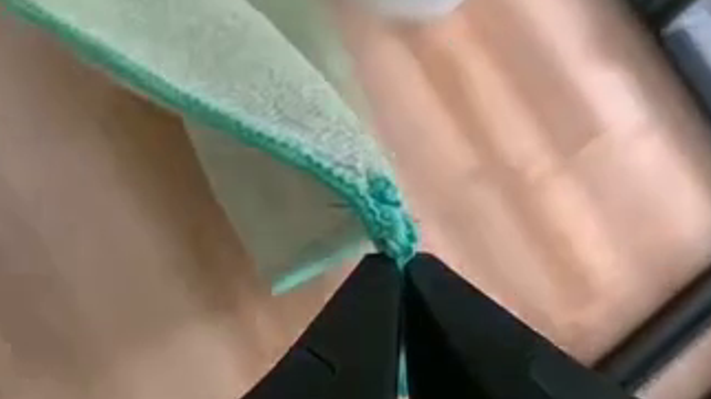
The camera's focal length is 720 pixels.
Tell me if the point at (391, 76) is nearer to the camera than 19cm. (yes/no)
no
How long would a straight line from the point at (47, 133) to the point at (224, 369) be, in cm?
14.8cm
How far away from the viewer does the point at (539, 25) sit, in cm?
43.0cm
Can you tell how far the point at (109, 256) is from the camera, in cm?
35.2cm
Camera distance of the point at (224, 369), in cm?
35.7cm
